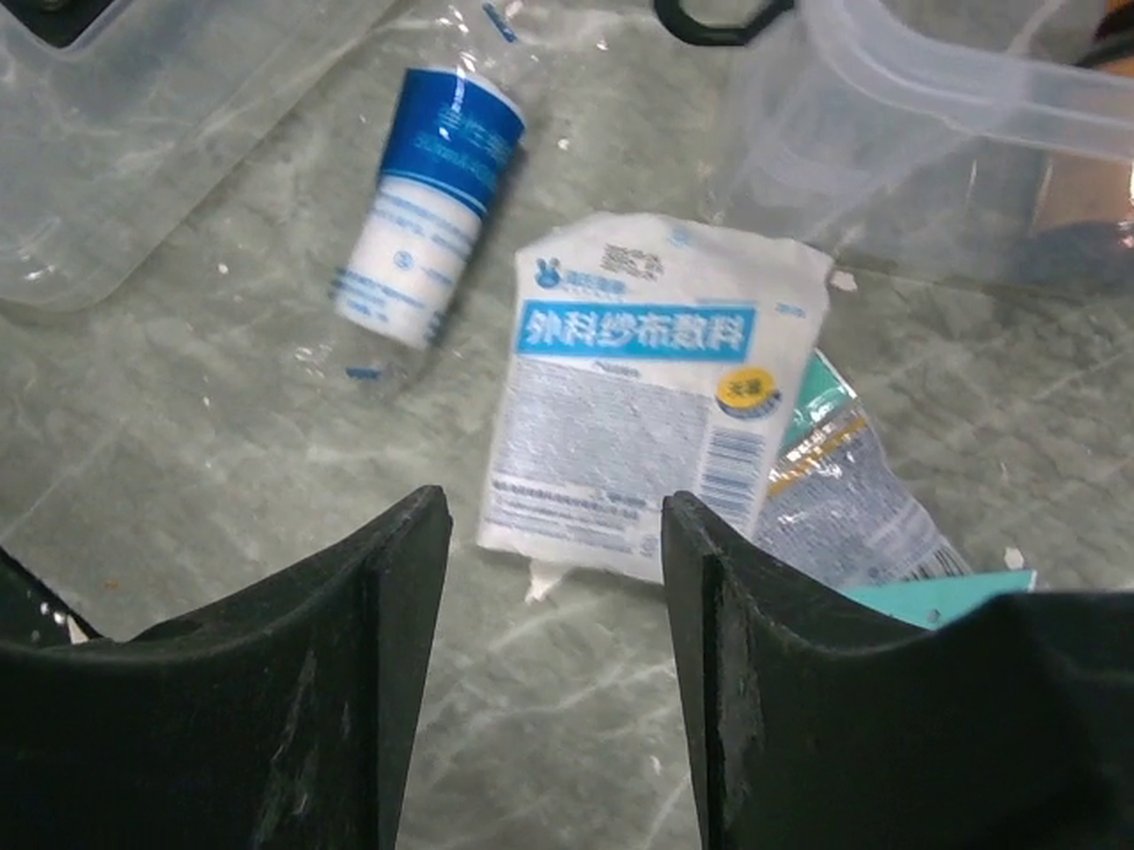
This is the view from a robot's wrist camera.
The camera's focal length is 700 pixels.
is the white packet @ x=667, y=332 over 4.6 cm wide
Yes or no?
Yes.
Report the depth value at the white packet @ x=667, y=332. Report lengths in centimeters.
21.4
